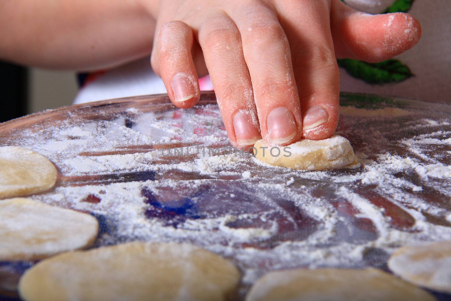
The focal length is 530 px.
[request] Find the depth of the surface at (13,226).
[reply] 18.3 cm
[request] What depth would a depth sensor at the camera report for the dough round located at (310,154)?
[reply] 22.6 cm
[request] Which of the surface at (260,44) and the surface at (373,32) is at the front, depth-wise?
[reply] the surface at (260,44)
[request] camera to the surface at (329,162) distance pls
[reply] 22.9 cm
